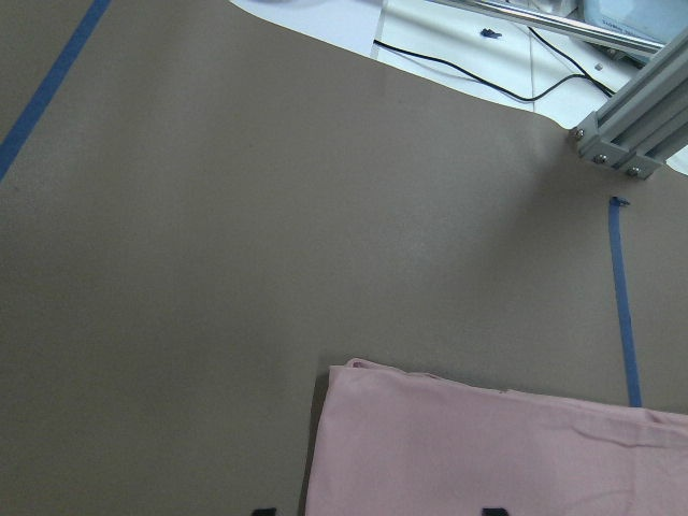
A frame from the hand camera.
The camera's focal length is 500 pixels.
### When you look at this photo, can you tell me which of the two, the spot at pixel (596, 499) or the spot at pixel (534, 156), is positioned farther away from the camera that took it?
1: the spot at pixel (534, 156) 2: the spot at pixel (596, 499)
1

### The spot at pixel (161, 339) and the spot at pixel (338, 138): which is further from the camera?
1: the spot at pixel (161, 339) 2: the spot at pixel (338, 138)
2

### Give the depth of the spot at pixel (24, 163) relative to the camera.
1: 27 cm 2: 15 cm
1

### Find the distance between the spot at pixel (24, 163) and the spot at pixel (161, 339).
1: 5 cm 2: 12 cm 3: 8 cm 4: 4 cm
2

